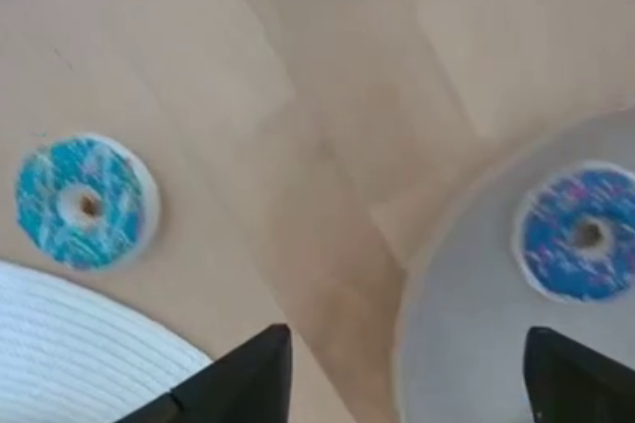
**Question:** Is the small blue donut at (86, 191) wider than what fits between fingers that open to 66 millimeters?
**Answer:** no

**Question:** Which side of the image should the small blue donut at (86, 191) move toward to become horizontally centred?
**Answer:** right

